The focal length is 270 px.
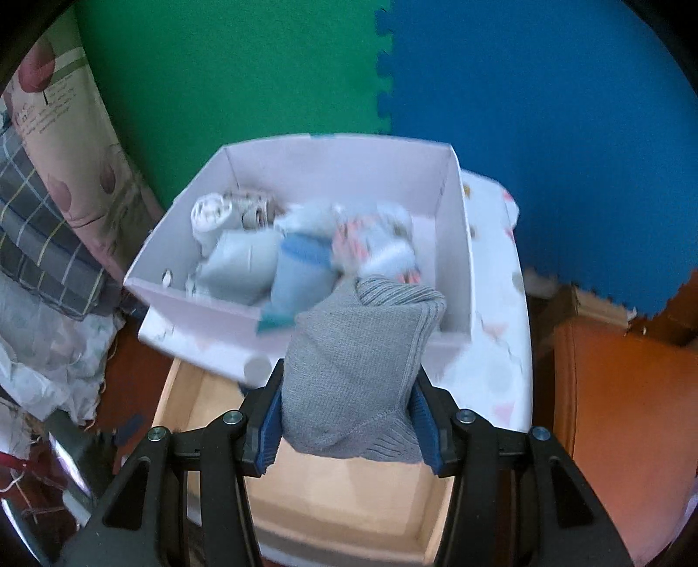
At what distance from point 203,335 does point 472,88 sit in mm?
499

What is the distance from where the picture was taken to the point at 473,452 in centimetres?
5.8

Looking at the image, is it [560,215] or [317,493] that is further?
[560,215]

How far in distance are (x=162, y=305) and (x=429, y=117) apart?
1.485ft

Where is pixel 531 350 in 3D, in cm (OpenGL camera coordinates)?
(21.1, -6.3, -25.4)

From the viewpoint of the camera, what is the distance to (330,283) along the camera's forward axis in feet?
0.779

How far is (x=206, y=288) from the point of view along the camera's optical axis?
0.242 metres

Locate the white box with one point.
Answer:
[454,227]

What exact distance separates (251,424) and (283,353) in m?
0.177

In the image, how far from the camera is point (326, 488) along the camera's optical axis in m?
0.306

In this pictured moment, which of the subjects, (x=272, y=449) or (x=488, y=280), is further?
(x=488, y=280)

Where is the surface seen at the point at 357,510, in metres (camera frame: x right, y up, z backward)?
(0.014, -0.298, -0.287)

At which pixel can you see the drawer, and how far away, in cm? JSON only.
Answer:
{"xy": [349, 493], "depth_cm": 30.1}

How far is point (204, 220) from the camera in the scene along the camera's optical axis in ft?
0.822

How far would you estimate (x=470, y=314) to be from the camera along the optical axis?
0.515 feet

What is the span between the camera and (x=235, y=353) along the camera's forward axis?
0.271 m

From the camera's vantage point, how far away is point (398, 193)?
0.326 metres

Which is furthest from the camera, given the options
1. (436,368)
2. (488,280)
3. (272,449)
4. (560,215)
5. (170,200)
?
(170,200)

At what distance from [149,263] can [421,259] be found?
30.4cm
